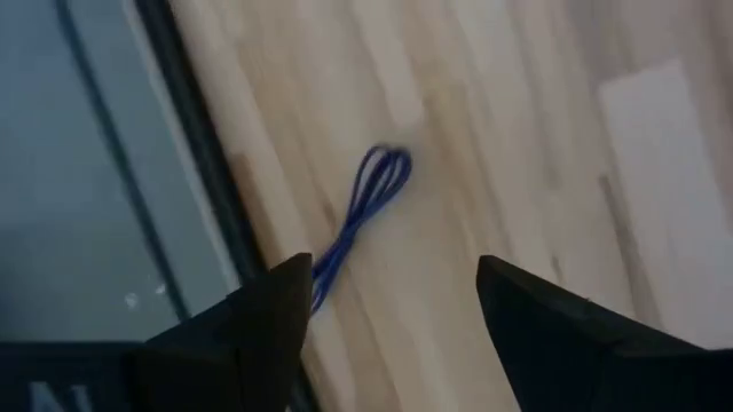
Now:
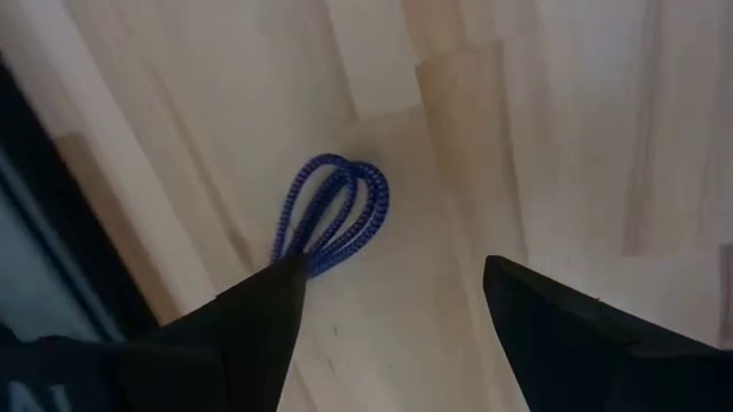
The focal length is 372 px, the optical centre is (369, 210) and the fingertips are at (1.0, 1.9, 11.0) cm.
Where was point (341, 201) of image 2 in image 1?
[386, 175]
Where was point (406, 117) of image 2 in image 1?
[420, 126]
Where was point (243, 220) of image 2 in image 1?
[332, 195]
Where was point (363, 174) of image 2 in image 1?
[399, 155]
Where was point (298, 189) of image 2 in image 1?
[362, 170]
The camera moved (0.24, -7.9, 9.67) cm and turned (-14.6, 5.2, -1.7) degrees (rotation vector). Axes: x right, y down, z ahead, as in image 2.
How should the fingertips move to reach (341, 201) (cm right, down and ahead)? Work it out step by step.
In image 1: (386, 175)
Lens distortion: small
With the camera's turn undone = (386, 175) rotated by (14.6, -5.2, 1.7) degrees = (355, 75)
Disparity in y = 75 - 201 = -126 px
Pixels from centre = 75 - 210 = -135 px
Depth = (focal length × move down - pixels from centre × move ahead) / disparity = (372 × (-7.9) - (-135) × 9.67) / (-126) = (-2938.8 - (-1305.45)) / (-126) = -1633.35 / (-126) = 13.0 cm
Right of the camera = (x - centre x) × depth / focal length = (341 - 369) × 13.0 / 372 = -1.0 cm
Down from the camera = (y - centre y) × depth / focal length = (201 - 210) × 13.0 / 372 = -0.3 cm
Offset = (right, down, depth) - fingertips = (-1.0, -0.3, 13.0) - (1.0, 1.9, 11.0) = (-2.0, -2.2, 2.0) cm
Would closing now pinch that exact spot? no
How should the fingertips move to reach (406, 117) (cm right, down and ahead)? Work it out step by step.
In image 1: (420, 126)
Lens distortion: small
With the camera's turn undone = (420, 126) rotated by (14.6, -5.2, 1.7) degrees = (393, 20)
Disparity in y = 20 - 117 = -97 px
Pixels from centre = 20 - 210 = -190 px
Depth = (focal length × move down - pixels from centre × move ahead) / disparity = (372 × (-7.9) - (-190) × 9.67) / (-97) = (-2938.8 - (-1837.3)) / (-97) = -1101.5 / (-97) = 11.4 cm
Right of the camera = (x - centre x) × depth / focal length = (406 - 369) × 11.4 / 372 = 1.1 cm
Down from the camera = (y - centre y) × depth / focal length = (117 - 210) × 11.4 / 372 = -2.9 cm
Offset = (right, down, depth) - fingertips = (1.1, -2.9, 11.4) - (1.0, 1.9, 11.0) = (0.1, -4.8, 0.4) cm
Would closing now pinch that exact spot? no
